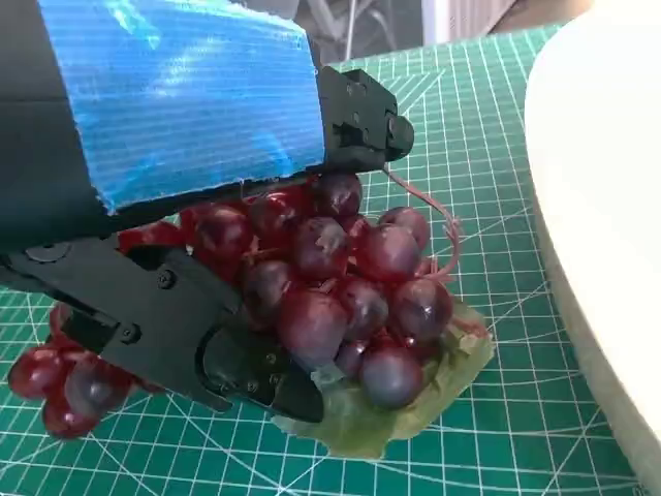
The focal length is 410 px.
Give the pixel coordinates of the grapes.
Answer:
(341, 280)

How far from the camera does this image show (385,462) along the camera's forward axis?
14.8cm

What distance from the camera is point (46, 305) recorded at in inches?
10.14

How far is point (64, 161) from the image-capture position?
60 millimetres

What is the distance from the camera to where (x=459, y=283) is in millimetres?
193

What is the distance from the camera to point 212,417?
179mm

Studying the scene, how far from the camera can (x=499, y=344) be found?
17.0 centimetres

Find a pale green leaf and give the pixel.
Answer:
[382, 414]
